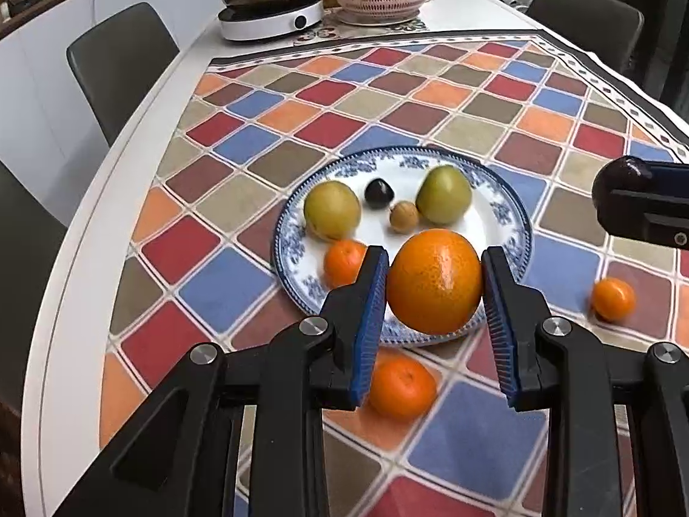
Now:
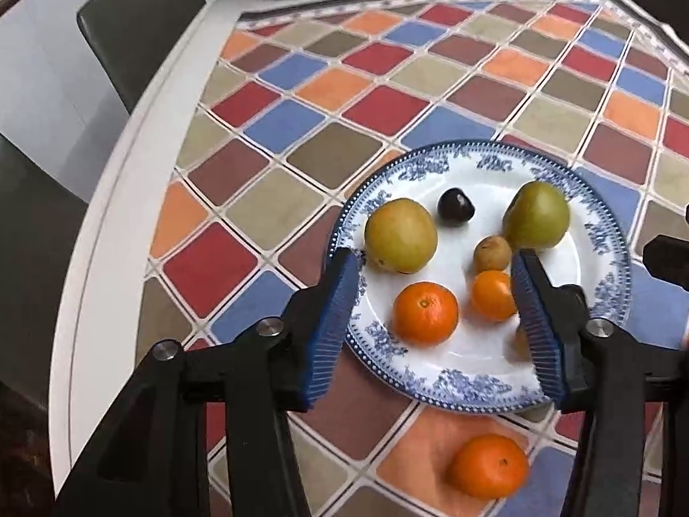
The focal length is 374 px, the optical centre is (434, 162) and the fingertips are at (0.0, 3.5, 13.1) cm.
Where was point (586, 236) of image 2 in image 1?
[491, 211]
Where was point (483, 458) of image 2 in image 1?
[394, 382]
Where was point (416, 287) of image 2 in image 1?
[340, 245]
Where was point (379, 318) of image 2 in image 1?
[313, 273]
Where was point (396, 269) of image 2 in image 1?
[327, 234]
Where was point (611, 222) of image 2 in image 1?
[514, 201]
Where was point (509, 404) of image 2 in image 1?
[419, 337]
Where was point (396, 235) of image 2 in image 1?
[325, 207]
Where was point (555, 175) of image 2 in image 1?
[465, 168]
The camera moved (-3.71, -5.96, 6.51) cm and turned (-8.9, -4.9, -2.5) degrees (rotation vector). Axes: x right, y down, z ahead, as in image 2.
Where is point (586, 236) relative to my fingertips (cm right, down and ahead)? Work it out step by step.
Same point in image 1: (491, 211)
Lens distortion: small
Corrected for the turn = (491, 211) rotated by (8.9, 4.9, 2.5) degrees = (523, 156)
Parallax in y = 156 - 236 = -80 px
Pixels from centre = 156 - 162 = -6 px
Depth = (focal length * move down - pixels from centre * move ahead) / parallax = (374 * (-5.96) - (-6) * 6.51) / (-80) = (-2229.04 - (-39.06)) / (-80) = -2189.98 / (-80) = 27.4 cm
Right of the camera ~ 12.0 cm
Down from the camera ~ 5.8 cm
From the fingertips = (right, down, depth) - fingertips = (12.0, 5.8, 27.4) - (0.0, 3.5, 13.1) = (12.0, 2.3, 14.3) cm
Between the fingers? no
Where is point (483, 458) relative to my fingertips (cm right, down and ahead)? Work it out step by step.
Same point in image 1: (394, 382)
Lens distortion: too large to triangulate
Depth by eye ~ 14.3 cm
Right of the camera ~ 2.5 cm
Down from the camera ~ 14.9 cm
From the fingertips = (right, down, depth) - fingertips = (2.5, 14.9, 14.3) - (0.0, 3.5, 13.1) = (2.5, 11.4, 1.2) cm
Between the fingers? no
